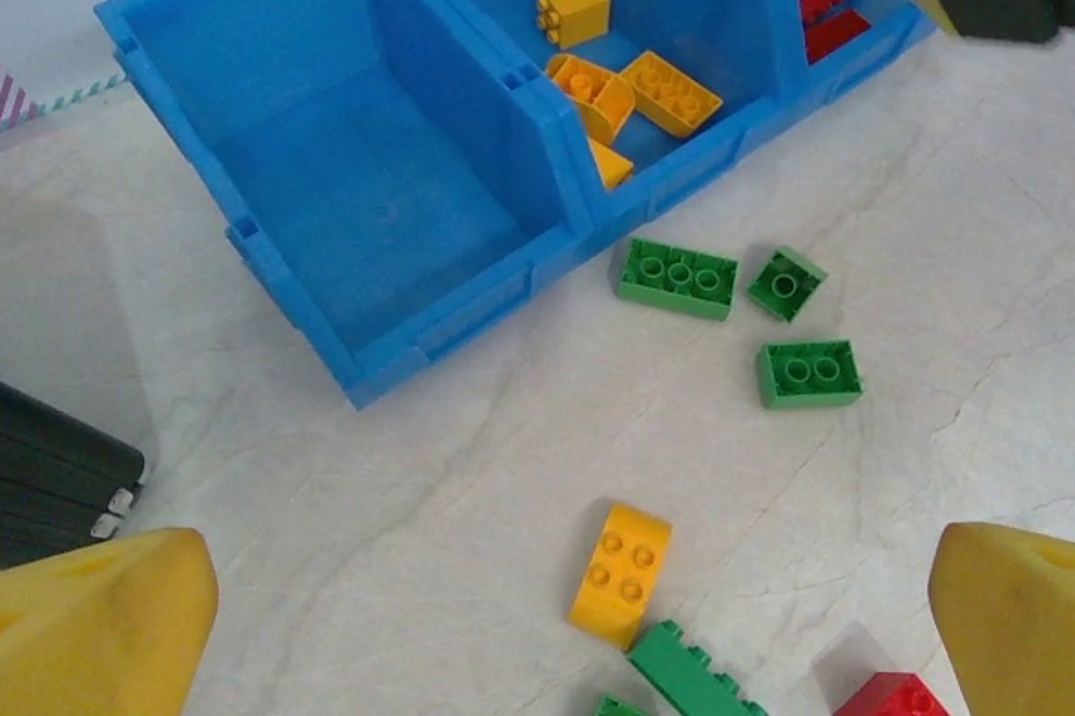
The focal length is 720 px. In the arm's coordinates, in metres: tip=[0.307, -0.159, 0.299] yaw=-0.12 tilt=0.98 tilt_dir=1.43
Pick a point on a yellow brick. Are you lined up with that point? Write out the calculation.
Yellow brick: at (625, 565)
Where the gripper would land if lowered straight down: (552, 666)
Gap right in the image ≈ 0.034 m
Gap up in the image ≈ 0.041 m
Image right, in the arm's axes = (cos(yaw), sin(yaw)) = (cos(-0.12), sin(-0.12)) = (0.993, -0.120)
Image up, in the arm's axes = (-sin(yaw), cos(yaw)) = (0.120, 0.993)
Move = gap right × image right + gap up × image up = 0.034 × (0.993, -0.120) + 0.041 × (0.120, 0.993) = (0.039, 0.037) m
Goal = tip + move = (0.307, -0.159) + (0.039, 0.037) = (0.346, -0.122) m
Length of the move = √(0.039² + 0.037²) = 0.054 m
Lined up (within 0.02 m)? 0.054 ≥ 0.02, so no
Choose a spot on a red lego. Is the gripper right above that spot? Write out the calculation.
Red lego: at (893, 702)
Where the gripper would land if lowered straight down: (552, 666)
Gap right in the image ≈ 0.142 m
Gap up in the image ≈ -0.017 m
Image right, in the arm's axes = (cos(yaw), sin(yaw)) = (cos(-0.12), sin(-0.12)) = (0.993, -0.120)
Image up, in the arm's axes = (-sin(yaw), cos(yaw)) = (0.120, 0.993)
Move = gap right × image right + gap up × image up = 0.142 × (0.993, -0.120) + (-0.017) × (0.120, 0.993) = (0.139, -0.034) m
Goal = tip + move = (0.307, -0.159) + (0.139, -0.034) = (0.446, -0.193) m
Length of the move = √(0.139² + (-0.034)²) = 0.143 m
Lined up (within 0.02 m)? 0.143 ≥ 0.02, so no
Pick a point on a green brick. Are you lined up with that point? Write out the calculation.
Green brick: at (800, 375)
Where the gripper would land if lowered straight down: (552, 666)
Gap right in the image ≈ 0.134 m
Gap up in the image ≈ 0.138 m
Image right, in the arm's axes = (cos(yaw), sin(yaw)) = (cos(-0.12), sin(-0.12)) = (0.993, -0.120)
Image up, in the arm's axes = (-sin(yaw), cos(yaw)) = (0.120, 0.993)
Move = gap right × image right + gap up × image up = 0.134 × (0.993, -0.120) + 0.138 × (0.120, 0.993) = (0.150, 0.121) m
Goal = tip + move = (0.307, -0.159) + (0.150, 0.121) = (0.457, -0.038) m
Length of the move = √(0.150² + 0.121²) = 0.193 m
Lined up (within 0.02 m)? 0.193 ≥ 0.02, so no
